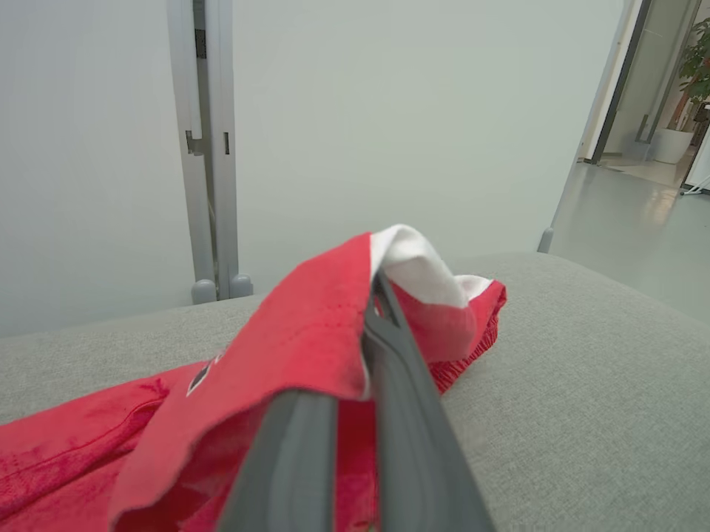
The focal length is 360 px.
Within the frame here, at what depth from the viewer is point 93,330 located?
324 millimetres

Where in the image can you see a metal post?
(224, 197)

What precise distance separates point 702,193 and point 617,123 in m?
1.049

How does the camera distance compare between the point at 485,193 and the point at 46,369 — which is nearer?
the point at 46,369

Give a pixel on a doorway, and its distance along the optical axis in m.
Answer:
(648,89), 3.605 m

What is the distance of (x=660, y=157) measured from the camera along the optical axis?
13.001 feet

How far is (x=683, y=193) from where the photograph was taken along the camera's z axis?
3123 mm

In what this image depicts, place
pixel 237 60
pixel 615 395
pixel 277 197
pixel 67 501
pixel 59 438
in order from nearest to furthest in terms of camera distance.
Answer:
pixel 67 501 → pixel 59 438 → pixel 615 395 → pixel 237 60 → pixel 277 197

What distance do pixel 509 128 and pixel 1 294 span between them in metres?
1.034

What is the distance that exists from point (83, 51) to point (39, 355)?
38.8 cm

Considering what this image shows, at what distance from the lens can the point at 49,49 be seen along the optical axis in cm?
41.1

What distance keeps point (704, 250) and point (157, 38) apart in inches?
107.54

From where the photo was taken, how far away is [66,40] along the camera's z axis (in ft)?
1.360

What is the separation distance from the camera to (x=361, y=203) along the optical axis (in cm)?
74.5

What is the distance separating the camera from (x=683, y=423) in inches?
11.63

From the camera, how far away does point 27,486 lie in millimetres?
167

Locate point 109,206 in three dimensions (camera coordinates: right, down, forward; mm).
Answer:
(-369, -89, 522)

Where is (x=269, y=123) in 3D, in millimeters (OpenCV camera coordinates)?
(-141, -236, 585)

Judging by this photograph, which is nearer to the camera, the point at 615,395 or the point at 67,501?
the point at 67,501
